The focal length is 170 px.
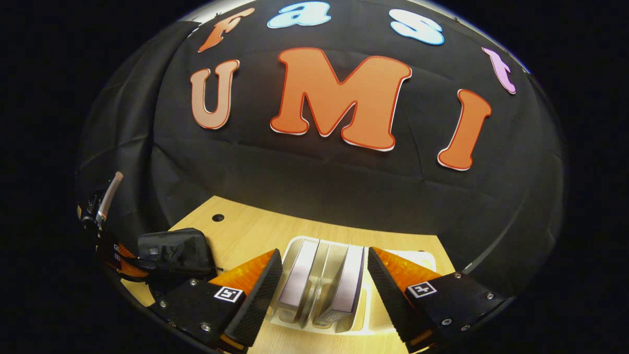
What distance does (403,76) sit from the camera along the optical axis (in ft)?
0.98

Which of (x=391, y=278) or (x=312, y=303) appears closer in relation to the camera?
(x=391, y=278)

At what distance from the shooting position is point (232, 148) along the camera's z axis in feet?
1.82

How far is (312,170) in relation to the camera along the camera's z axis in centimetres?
51.9

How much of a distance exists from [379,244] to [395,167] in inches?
12.20

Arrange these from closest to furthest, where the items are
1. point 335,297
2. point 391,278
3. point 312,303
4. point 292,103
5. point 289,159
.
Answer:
point 391,278 → point 335,297 → point 312,303 → point 292,103 → point 289,159

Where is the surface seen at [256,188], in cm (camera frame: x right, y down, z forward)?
(-22.6, 5.0, 62.5)

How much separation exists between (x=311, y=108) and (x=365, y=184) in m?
0.30

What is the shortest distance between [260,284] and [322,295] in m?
0.36

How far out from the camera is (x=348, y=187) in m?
0.52

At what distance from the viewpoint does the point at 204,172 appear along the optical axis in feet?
2.17

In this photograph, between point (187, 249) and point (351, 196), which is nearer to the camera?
point (187, 249)

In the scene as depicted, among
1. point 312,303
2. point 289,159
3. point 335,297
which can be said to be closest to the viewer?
point 335,297

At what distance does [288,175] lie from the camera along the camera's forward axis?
21.71 inches

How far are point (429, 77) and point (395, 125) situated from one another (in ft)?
0.64

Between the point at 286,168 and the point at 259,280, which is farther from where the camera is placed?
the point at 286,168

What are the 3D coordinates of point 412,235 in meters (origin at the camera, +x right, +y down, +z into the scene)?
(0.395, 0.265, 0.554)

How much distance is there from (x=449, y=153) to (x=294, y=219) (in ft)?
1.99

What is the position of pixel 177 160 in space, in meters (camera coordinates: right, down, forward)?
(-0.740, -0.115, 0.677)

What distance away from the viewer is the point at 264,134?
1.617 ft

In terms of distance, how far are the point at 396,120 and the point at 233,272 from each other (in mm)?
454

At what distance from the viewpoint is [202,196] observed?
75.2 centimetres

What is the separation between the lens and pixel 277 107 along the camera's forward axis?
0.43 meters
